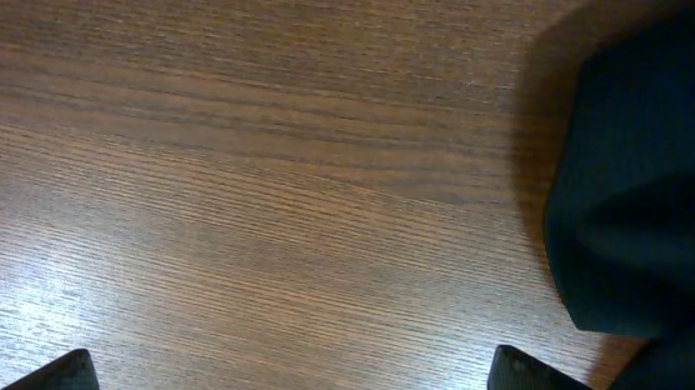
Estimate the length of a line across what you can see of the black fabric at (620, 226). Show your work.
True size ≈ 11.6 cm
Edge pixels: (620, 45), (620, 333)
Size in pixels = 333 - 45 = 288 px
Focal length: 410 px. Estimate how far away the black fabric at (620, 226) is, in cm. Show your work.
Distance = focal length * true size / size in pixels = 410 * 11.6 / 288 = 16.5 cm
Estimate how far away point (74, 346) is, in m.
0.212
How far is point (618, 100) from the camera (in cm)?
14.8
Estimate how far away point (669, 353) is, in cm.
17.3
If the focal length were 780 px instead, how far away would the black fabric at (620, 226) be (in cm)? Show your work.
Distance = focal length * true size / size in pixels = 780 * 11.6 / 288 = 31.4 cm
